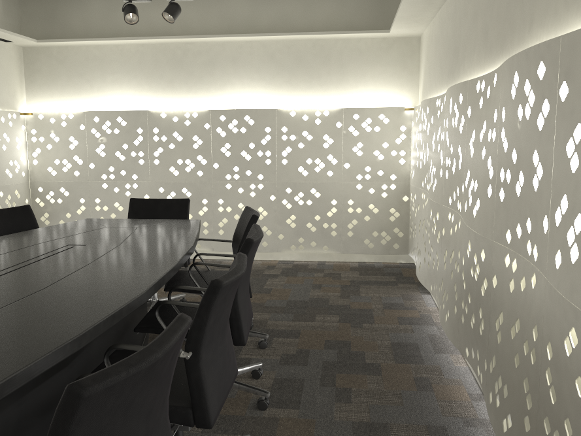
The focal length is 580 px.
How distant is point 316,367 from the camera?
9.61 feet

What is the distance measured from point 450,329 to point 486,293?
772 mm

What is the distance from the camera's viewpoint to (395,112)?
5.07 meters

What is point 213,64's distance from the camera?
17.4 feet

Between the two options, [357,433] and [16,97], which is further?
[16,97]

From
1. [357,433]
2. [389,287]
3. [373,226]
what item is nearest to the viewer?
[357,433]

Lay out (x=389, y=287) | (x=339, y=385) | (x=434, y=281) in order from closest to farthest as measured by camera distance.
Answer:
1. (x=339, y=385)
2. (x=434, y=281)
3. (x=389, y=287)

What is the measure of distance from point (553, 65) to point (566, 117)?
178 mm

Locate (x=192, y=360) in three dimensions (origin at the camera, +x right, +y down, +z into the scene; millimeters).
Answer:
(-281, 409, 1653)

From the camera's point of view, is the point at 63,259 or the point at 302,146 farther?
the point at 302,146

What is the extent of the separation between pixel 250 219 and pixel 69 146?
312 cm

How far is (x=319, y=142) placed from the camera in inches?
204

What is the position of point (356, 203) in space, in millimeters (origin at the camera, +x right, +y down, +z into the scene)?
(593, -129, 5227)

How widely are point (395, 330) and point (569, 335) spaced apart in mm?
2132

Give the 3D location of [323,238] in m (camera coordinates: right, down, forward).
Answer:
(0.30, 0.19, 5.30)

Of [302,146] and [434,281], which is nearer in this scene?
[434,281]

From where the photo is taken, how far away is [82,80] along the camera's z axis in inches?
215

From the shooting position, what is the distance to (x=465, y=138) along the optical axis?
2.76 metres

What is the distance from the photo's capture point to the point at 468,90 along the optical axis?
2.71 metres

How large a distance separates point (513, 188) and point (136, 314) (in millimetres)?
1827

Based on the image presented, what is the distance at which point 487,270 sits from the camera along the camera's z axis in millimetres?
2285

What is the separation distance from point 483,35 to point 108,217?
12.8 feet

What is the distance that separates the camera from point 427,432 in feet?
7.50
